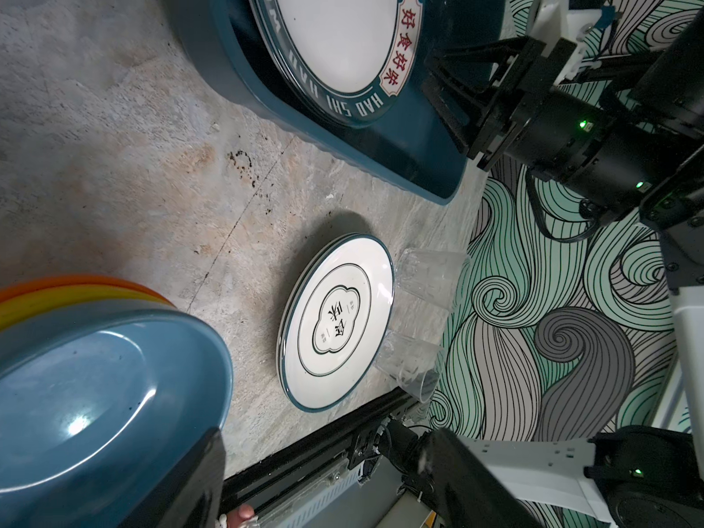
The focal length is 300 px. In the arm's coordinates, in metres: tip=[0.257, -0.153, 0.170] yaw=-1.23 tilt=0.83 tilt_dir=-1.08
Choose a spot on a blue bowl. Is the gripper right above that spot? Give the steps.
Blue bowl: pixel (57, 420)
Where the gripper would land: (210, 348)
Offset right in the image ≈ -0.056 m
Offset up in the image ≈ -0.021 m
Image right, in the arm's axes = (cos(yaw), sin(yaw)) = (cos(-1.23), sin(-1.23)) = (0.334, -0.942)
Image up, in the arm's axes = (-sin(yaw), cos(yaw)) = (0.942, 0.334)
Move = offset right × image right + offset up × image up = -0.056 × (0.334, -0.942) + (-0.021) × (0.942, 0.334) = (-0.038, 0.046) m
Goal = tip + move = (0.257, -0.153) + (-0.038, 0.046) = (0.219, -0.107) m
Length of the move = √((-0.038)² + 0.046²) = 0.060 m
Lined up (within 0.02 m)? 0.060 ≥ 0.02, so no
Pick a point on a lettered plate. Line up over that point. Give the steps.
Lettered plate: pixel (341, 46)
Where the gripper would land: (210, 348)
Offset right in the image ≈ 0.162 m
Offset up in the image ≈ 0.155 m
Image right, in the arm's axes = (cos(yaw), sin(yaw)) = (cos(-1.23), sin(-1.23)) = (0.334, -0.942)
Image up, in the arm's axes = (-sin(yaw), cos(yaw)) = (0.942, 0.334)
Move = offset right × image right + offset up × image up = 0.162 × (0.334, -0.942) + 0.155 × (0.942, 0.334) = (0.200, -0.101) m
Goal = tip + move = (0.257, -0.153) + (0.200, -0.101) = (0.457, -0.254) m
Length of the move = √(0.200² + (-0.101)²) = 0.224 m
Lined up to begin with (within 0.02 m)? 0.224 ≥ 0.02, so no
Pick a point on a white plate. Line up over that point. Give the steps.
White plate: pixel (339, 309)
Where the gripper would land: (210, 348)
Offset right in the image ≈ 0.193 m
Offset up in the image ≈ -0.082 m (measured in the arm's xy plane; from this camera angle, the point appears above the landing spot)
Image right, in the arm's axes = (cos(yaw), sin(yaw)) = (cos(-1.23), sin(-1.23)) = (0.334, -0.942)
Image up, in the arm's axes = (-sin(yaw), cos(yaw)) = (0.942, 0.334)
Move = offset right × image right + offset up × image up = 0.193 × (0.334, -0.942) + (-0.082) × (0.942, 0.334) = (-0.013, -0.209) m
Goal = tip + move = (0.257, -0.153) + (-0.013, -0.209) = (0.244, -0.362) m
Length of the move = √((-0.013)² + (-0.209)²) = 0.209 m
Lined up to begin with (within 0.02 m)? 0.209 ≥ 0.02, so no
